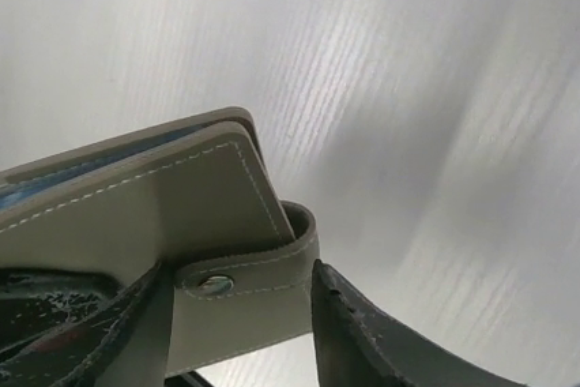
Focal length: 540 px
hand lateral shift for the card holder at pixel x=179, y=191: 13 millimetres to the left
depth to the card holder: 117 millimetres
